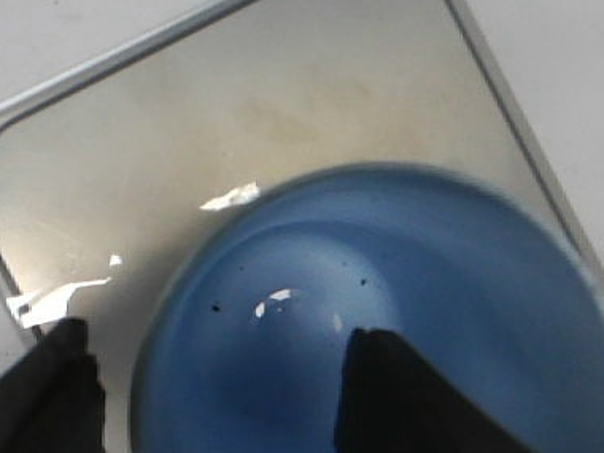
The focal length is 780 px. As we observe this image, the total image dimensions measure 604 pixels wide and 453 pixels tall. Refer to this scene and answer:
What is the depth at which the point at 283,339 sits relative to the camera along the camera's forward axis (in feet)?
0.63

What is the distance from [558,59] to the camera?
254 mm

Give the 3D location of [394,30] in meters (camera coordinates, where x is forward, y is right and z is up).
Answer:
(0.205, 0.024, 0.051)

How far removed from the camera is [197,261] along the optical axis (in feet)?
0.62

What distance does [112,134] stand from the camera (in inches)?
7.49

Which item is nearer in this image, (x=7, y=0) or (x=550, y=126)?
(x=7, y=0)

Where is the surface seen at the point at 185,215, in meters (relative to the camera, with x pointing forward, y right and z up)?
(0.194, -0.029, 0.003)

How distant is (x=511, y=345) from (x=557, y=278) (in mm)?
17

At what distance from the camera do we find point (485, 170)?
21.0 centimetres

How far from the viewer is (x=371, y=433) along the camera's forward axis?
4.53 inches

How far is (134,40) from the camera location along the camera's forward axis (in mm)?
224

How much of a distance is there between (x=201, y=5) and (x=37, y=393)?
6.30 inches

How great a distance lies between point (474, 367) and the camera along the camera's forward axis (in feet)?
0.49

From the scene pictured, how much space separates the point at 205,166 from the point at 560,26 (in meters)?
0.13

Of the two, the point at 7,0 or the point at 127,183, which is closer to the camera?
the point at 127,183

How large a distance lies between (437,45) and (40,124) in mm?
104

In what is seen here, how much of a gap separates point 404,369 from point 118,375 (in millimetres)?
102

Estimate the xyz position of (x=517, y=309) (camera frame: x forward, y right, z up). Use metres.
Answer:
(0.136, 0.036, -0.014)

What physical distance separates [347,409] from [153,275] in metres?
0.08

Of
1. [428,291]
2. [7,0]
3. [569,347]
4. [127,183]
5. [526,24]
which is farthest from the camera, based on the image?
[526,24]

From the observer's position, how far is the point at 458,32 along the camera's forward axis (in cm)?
20.8

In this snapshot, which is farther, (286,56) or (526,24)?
(526,24)

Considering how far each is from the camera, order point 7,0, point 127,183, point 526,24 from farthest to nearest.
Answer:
point 526,24, point 7,0, point 127,183
